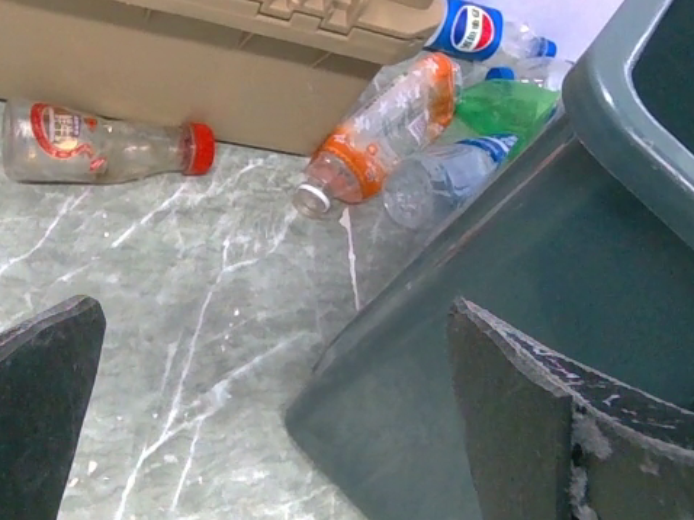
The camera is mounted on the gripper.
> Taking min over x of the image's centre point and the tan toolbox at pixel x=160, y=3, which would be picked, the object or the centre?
the object
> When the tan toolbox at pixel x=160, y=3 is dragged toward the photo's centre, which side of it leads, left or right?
right
